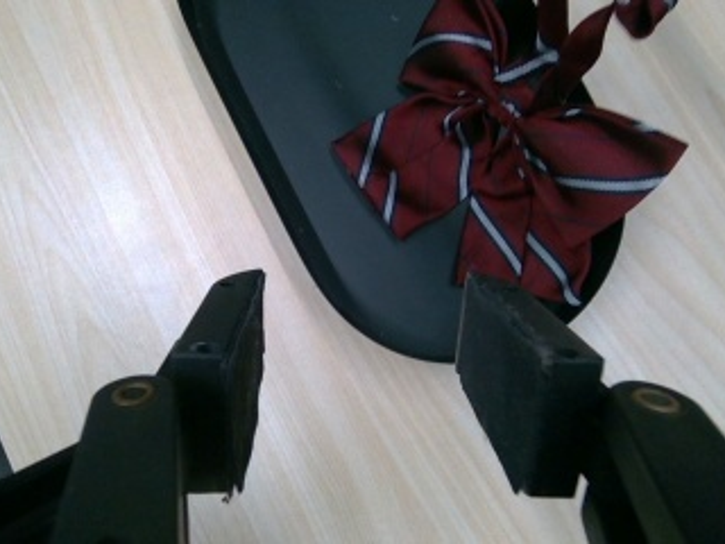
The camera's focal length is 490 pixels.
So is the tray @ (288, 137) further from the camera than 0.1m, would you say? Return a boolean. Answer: True
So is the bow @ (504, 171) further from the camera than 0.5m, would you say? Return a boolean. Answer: False
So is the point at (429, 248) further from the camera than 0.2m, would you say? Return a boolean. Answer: True
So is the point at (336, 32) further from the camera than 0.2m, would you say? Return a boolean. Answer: True
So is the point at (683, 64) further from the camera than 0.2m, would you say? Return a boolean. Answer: True
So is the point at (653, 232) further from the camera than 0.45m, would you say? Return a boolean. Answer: False
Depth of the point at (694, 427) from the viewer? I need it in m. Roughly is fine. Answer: 0.06
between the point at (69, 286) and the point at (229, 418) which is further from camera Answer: point at (69, 286)
